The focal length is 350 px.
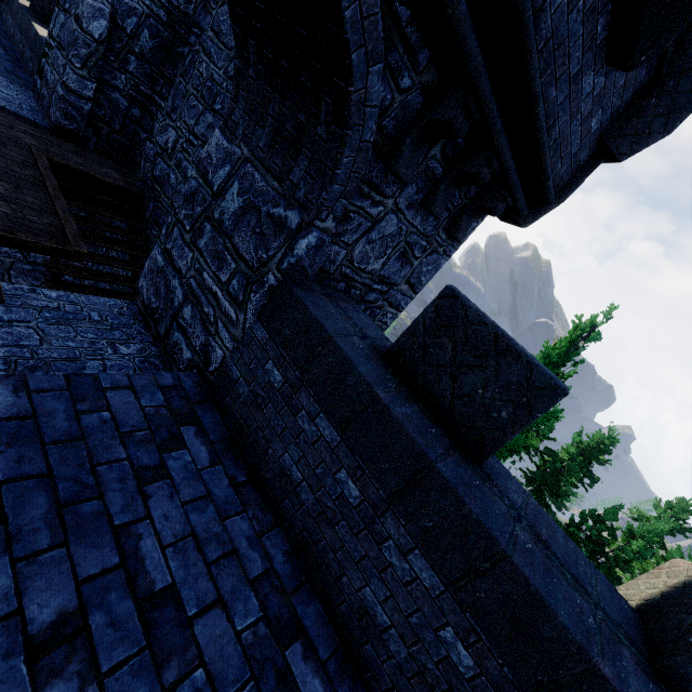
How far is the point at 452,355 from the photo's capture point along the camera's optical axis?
318 cm

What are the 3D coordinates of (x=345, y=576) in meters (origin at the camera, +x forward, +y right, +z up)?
(2.96, 0.00, -1.98)

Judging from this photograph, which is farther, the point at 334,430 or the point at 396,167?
the point at 396,167

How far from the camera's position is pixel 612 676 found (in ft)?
6.52

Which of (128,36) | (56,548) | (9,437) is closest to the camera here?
(56,548)

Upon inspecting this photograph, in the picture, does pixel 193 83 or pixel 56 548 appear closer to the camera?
pixel 56 548

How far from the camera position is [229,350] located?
393 centimetres

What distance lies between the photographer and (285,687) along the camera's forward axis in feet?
8.04

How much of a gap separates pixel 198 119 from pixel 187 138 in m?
0.47

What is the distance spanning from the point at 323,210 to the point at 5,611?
3501 mm

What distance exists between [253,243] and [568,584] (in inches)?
159

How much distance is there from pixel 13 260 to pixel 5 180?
5.14 metres

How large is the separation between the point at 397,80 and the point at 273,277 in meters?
2.03

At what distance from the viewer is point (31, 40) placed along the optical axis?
9469 millimetres

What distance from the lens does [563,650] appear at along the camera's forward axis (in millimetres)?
2094

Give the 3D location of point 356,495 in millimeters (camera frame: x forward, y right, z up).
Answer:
(2943, 87, -1274)

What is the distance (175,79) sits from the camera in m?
7.91

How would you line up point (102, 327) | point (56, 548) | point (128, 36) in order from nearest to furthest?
point (56, 548) < point (102, 327) < point (128, 36)

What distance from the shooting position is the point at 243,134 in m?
3.93

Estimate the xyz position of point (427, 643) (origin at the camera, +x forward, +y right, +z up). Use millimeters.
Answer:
(2547, 601, -2193)

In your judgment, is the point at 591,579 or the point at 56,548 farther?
the point at 591,579

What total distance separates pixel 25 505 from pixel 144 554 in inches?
32.4

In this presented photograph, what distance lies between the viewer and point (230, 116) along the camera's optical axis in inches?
160
